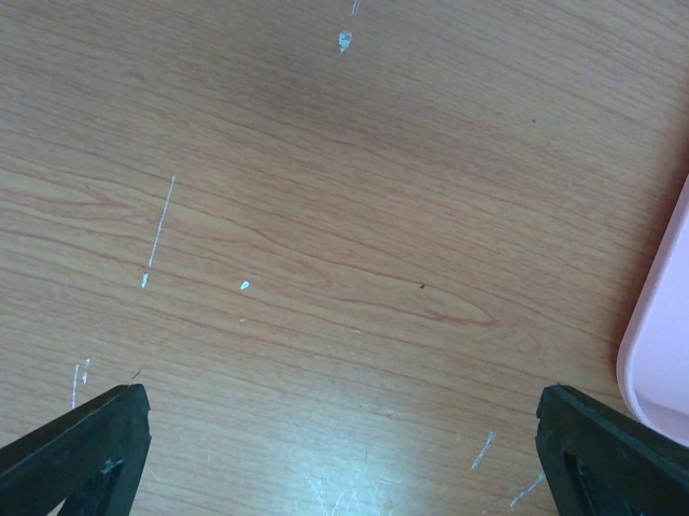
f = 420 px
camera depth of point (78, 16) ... 16.0 cm
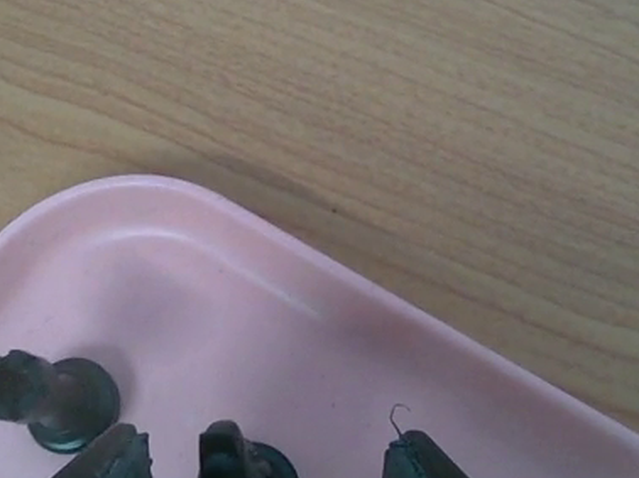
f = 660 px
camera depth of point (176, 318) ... 12.8 cm
